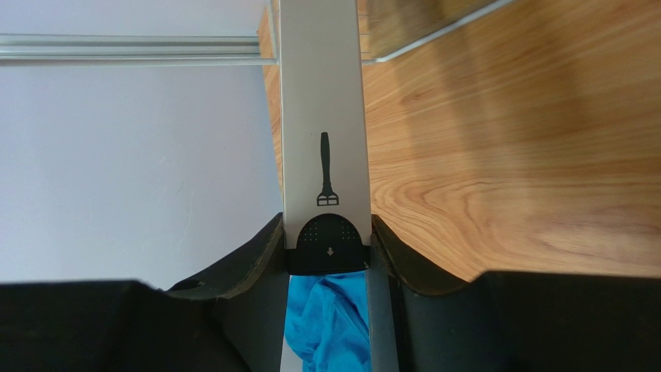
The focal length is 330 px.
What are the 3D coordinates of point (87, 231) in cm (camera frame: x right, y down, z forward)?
(-43.7, 8.6, 60.3)

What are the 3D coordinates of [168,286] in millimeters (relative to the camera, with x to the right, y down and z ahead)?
(-309, 198, 646)

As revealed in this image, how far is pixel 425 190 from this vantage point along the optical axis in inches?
8.92

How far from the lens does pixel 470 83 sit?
0.176 metres

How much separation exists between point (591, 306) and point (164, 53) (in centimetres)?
72.4

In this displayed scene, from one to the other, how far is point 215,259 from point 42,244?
0.967 feet

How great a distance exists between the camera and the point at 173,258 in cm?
64.8

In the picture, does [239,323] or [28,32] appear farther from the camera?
[28,32]

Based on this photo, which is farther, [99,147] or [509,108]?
[99,147]

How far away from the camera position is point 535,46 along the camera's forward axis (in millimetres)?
140

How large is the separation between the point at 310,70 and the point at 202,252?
61.0 cm

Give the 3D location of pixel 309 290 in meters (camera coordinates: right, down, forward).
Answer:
(-0.021, 0.135, 0.425)

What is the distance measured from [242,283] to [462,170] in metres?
0.154

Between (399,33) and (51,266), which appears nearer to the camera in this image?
(399,33)

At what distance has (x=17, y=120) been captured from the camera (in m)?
0.567

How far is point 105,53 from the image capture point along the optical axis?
1.930 feet

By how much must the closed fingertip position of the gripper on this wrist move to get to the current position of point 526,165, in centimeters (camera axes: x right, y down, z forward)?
(9.3, -2.6, 0.3)

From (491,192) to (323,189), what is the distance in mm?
98

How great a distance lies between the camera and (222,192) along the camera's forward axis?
674mm

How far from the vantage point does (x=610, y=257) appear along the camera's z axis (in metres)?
0.125

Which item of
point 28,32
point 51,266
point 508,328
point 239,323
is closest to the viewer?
point 508,328

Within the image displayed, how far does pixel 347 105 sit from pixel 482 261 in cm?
12.1

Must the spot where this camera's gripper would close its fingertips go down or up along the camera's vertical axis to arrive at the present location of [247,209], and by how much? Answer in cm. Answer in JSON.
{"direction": "down", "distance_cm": 3.4}

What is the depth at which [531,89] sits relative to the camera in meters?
0.145

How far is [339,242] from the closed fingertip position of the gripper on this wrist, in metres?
0.024

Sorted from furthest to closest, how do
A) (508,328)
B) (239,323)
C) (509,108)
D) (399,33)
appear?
(399,33), (509,108), (239,323), (508,328)

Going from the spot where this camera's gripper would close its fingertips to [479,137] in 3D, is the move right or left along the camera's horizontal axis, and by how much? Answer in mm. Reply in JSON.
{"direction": "right", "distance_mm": 82}
